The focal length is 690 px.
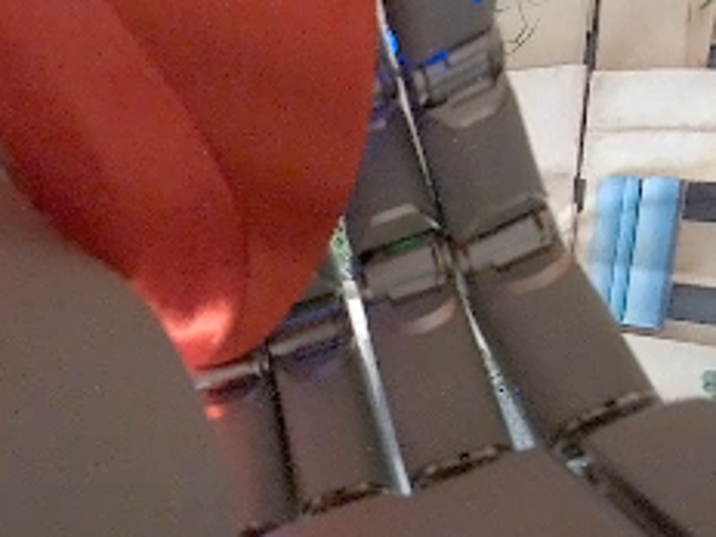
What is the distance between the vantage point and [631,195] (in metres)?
0.609

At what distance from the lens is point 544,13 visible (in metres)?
0.566

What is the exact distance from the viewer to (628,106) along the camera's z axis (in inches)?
22.83

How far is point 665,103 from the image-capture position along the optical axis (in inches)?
22.43

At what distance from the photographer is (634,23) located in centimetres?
55.4

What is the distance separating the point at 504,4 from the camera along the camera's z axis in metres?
0.568

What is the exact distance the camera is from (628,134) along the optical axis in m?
0.590
